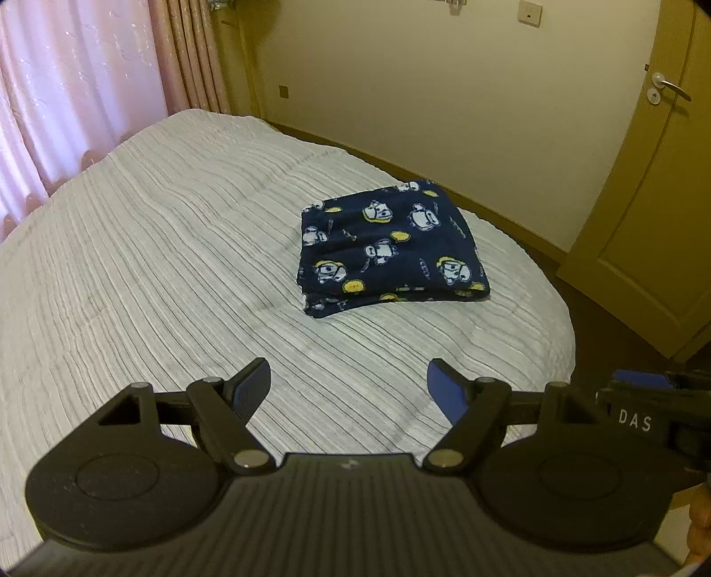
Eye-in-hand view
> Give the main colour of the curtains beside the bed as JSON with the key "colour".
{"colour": "pink"}
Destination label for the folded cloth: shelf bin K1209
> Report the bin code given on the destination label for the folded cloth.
Bin K1209
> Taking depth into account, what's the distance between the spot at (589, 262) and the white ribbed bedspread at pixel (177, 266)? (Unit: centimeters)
Approx. 145.7 cm.
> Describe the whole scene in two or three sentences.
A bed with a pale ribbed cover fills much of a bedroom, and a folded dark cloth with a cartoon print lies on it. Curtains hang at the left, and a plain wall and a closed-looking door are at the right. Part of a black gripper shows along the bottom of the view.
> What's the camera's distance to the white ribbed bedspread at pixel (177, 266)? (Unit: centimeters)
Approx. 61.3 cm.
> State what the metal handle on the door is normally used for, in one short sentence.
It is used to open and close the door.
